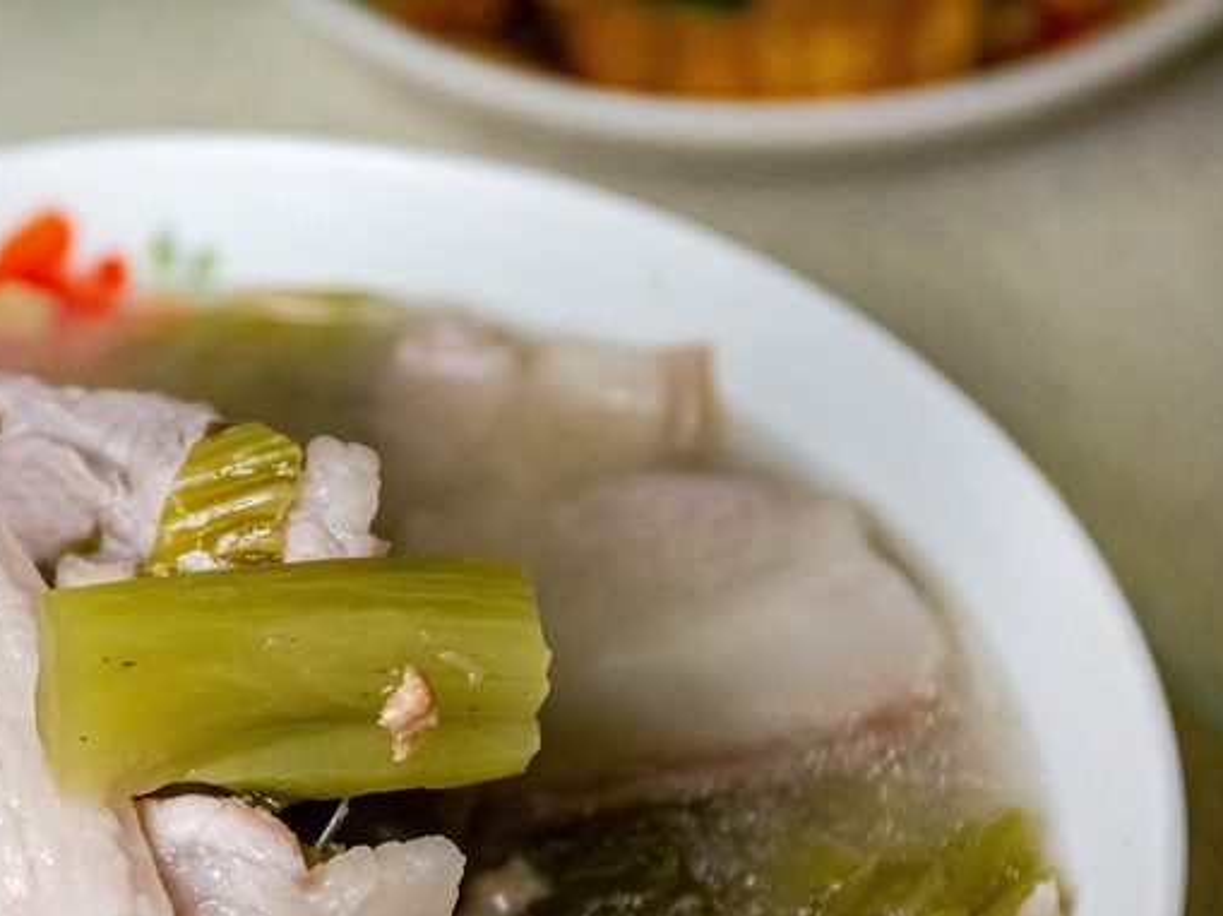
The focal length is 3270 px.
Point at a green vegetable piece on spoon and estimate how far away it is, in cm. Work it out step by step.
Location: (294, 681)
Opposite edges: (39, 691), (551, 664)
Apparent size = sqrt((551 - 39)^2 + (691 - 664)^2) = 513 px
Real size: about 4.1 cm
Distance = focal length * real size / apparent size = 3270 * 4.1 / 513 = 26.1 cm
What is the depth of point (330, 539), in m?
0.27
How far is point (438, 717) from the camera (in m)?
0.26
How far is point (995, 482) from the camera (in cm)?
30.8
